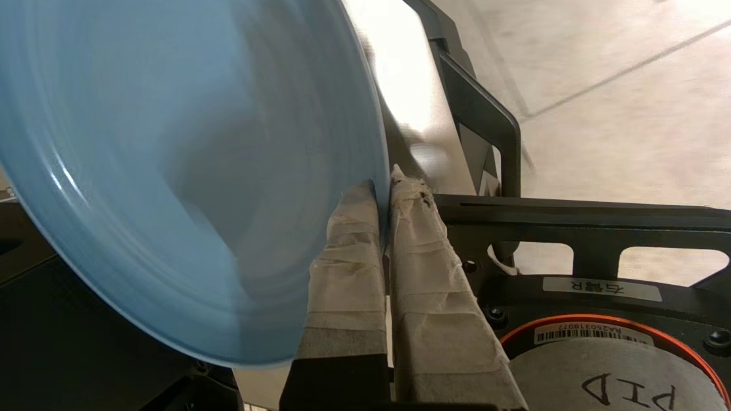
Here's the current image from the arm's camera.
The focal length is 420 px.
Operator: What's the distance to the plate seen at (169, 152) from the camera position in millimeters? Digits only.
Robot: 194
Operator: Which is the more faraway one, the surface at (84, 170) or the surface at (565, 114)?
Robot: surface at (565, 114)
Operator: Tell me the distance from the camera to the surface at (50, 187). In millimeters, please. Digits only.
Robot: 192
